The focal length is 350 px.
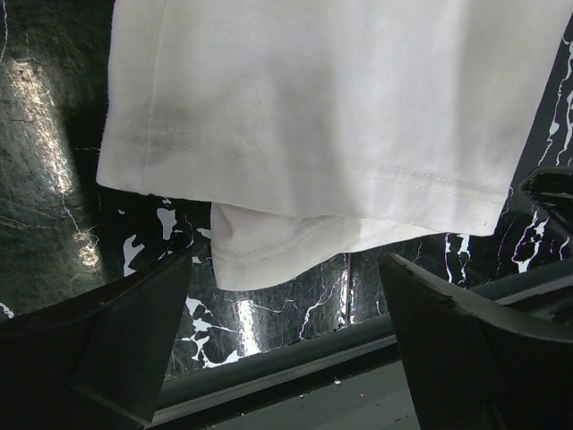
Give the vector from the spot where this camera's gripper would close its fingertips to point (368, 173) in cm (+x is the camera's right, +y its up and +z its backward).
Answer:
(3.6, 3.9, 0.0)

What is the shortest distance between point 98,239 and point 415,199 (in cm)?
13.9

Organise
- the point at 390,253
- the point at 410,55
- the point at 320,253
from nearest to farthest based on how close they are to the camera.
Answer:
1. the point at 410,55
2. the point at 320,253
3. the point at 390,253

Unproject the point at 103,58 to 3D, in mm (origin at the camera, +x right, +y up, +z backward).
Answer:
(-60, 52, -113)

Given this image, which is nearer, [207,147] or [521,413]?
[521,413]

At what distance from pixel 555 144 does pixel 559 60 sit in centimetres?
4.9

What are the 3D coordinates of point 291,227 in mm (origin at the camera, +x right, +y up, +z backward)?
(1, -4, -143)

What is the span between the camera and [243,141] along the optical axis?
0.396 feet

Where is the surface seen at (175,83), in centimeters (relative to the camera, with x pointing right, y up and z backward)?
(-3.4, 4.1, -10.6)

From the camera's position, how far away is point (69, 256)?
0.444ft

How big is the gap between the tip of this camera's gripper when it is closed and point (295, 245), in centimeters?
1.0

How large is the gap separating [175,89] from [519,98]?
0.149 meters

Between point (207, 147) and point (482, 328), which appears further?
point (207, 147)

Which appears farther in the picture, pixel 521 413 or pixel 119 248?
pixel 119 248

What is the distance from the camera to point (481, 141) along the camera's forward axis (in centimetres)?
16.2

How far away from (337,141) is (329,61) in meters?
0.030

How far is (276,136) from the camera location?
124mm

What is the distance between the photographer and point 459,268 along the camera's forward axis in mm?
219

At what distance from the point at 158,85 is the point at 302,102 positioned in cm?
4.8

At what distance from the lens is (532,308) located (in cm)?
26.8

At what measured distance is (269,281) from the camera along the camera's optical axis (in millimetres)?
155

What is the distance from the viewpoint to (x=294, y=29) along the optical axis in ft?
0.369

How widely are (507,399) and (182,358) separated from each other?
0.149 m

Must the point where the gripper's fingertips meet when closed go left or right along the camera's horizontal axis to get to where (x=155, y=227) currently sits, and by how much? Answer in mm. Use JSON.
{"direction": "left", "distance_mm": 52}

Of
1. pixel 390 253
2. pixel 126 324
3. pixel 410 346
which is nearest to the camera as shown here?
pixel 126 324

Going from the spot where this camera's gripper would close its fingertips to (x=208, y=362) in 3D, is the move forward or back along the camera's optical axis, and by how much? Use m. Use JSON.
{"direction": "forward", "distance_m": 0.032}

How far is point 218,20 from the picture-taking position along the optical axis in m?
0.102
